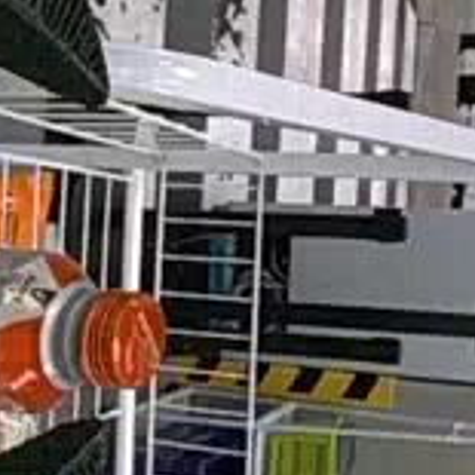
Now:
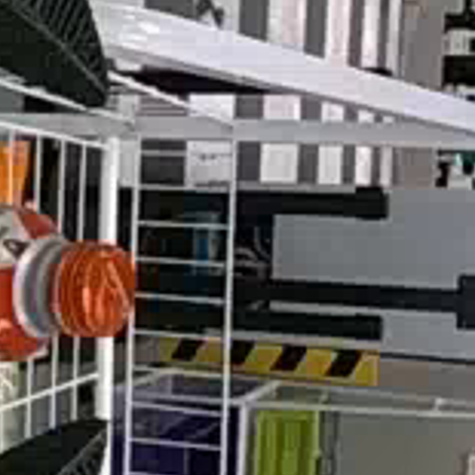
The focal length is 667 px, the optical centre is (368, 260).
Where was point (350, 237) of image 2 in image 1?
[368, 261]
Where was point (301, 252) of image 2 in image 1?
[319, 276]
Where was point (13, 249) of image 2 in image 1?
[41, 298]
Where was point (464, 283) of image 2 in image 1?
out of view
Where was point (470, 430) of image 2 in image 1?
out of view
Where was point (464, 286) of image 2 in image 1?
out of view
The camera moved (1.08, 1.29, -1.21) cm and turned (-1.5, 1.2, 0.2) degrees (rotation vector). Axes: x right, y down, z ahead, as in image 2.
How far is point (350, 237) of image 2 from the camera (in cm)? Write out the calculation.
Same point in image 1: (368, 261)
Lens distortion: small
Without the rotation = (368, 261) rotated by (1.5, -1.2, -0.2) degrees = (354, 244)
Shift in y = 244 − 237 = 7 px, too small to triangulate
Depth ≈ 207.6 cm
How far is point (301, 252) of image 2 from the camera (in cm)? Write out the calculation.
Same point in image 1: (319, 276)
Lens distortion: small
Without the rotation = (319, 276) rotated by (1.5, -1.2, -0.2) degrees = (305, 259)
Shift in y = 259 − 252 = 7 px, too small to triangulate
Depth ≈ 212.3 cm
